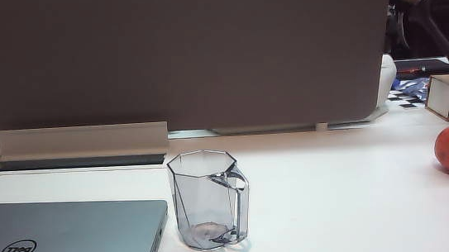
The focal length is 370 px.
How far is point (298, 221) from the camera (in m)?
0.491
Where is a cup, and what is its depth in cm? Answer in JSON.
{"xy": [209, 185], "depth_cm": 41.0}
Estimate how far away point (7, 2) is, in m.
0.712
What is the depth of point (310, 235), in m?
0.460
